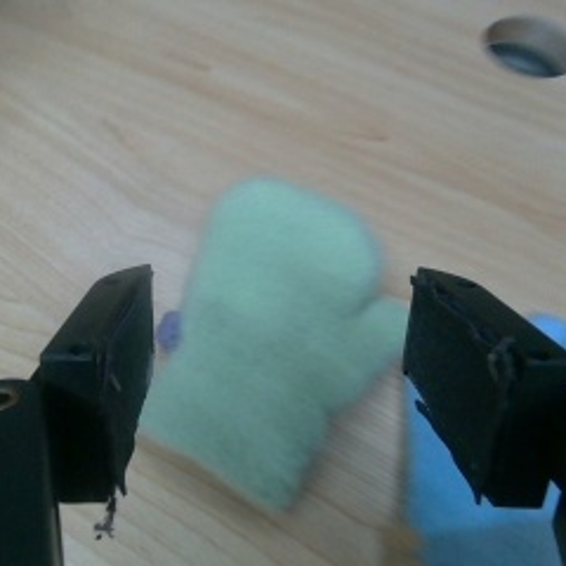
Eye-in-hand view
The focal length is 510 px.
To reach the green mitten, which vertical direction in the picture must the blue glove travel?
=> Up.
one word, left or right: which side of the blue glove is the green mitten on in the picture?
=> Left.
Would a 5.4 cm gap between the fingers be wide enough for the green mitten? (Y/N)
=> N.
